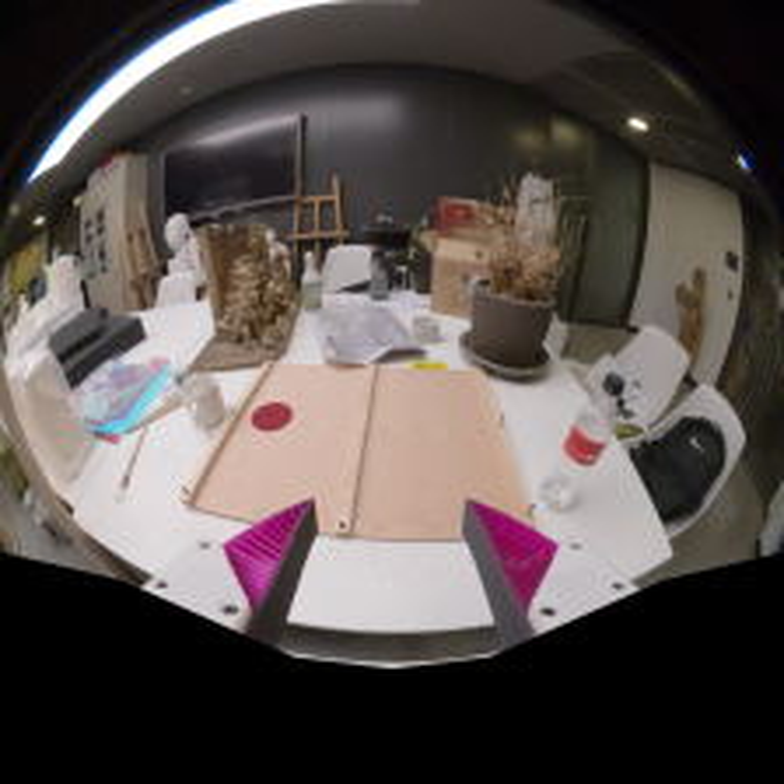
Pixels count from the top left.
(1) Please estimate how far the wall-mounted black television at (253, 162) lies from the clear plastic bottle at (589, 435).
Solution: 113.2 inches
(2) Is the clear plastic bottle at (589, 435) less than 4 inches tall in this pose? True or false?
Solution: False
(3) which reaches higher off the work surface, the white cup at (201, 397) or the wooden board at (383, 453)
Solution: The white cup
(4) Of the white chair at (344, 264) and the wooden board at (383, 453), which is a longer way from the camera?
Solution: The white chair
